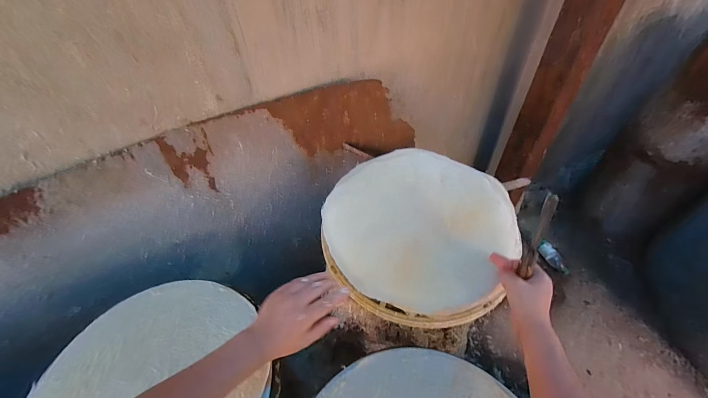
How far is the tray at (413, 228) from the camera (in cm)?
64.0
